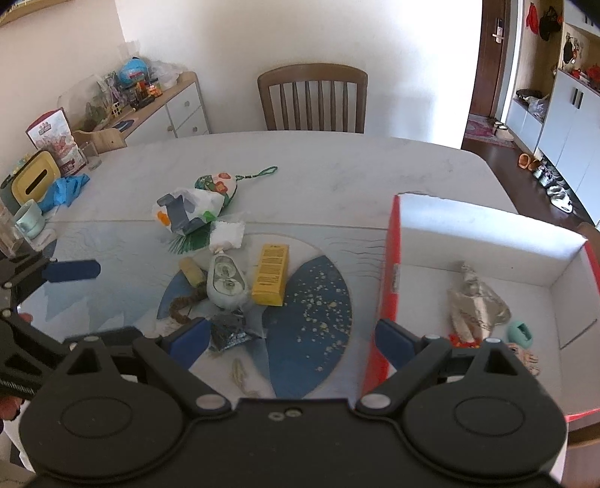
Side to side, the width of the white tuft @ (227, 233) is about 4.8 centimeters.
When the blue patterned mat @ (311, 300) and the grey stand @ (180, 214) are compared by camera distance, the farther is the grey stand.
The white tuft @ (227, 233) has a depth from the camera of 38.1 centimeters.
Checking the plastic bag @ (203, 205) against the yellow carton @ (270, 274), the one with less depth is the yellow carton.
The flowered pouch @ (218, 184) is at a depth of 42.7 centimeters.
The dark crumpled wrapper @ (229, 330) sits 27.6 centimeters from the camera.
